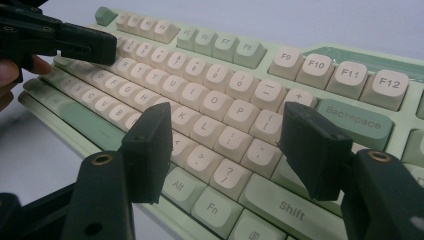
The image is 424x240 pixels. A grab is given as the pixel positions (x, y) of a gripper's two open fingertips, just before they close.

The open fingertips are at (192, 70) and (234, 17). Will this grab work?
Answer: Yes

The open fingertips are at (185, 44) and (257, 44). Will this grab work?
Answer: No

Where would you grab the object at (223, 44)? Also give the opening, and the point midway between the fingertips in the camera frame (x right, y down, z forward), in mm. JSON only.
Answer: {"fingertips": [[203, 61], [231, 27]], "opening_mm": 41, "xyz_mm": [5, -59, 169]}

